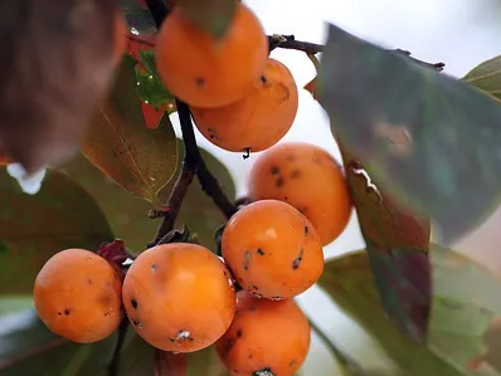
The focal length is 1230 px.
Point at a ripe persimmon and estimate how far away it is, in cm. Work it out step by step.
Pixel: (179, 297)
Endpoints: (130, 267), (228, 327)
Apparent size = √((228 - 130)² + (327 - 267)²) = 115 px
True size ≈ 3.1 cm
Distance from the camera = focal length · true size / apparent size = 1230 · 3.1 / 115 = 33.2 cm
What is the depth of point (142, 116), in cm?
33.4
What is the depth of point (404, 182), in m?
0.27
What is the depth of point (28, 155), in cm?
25.9
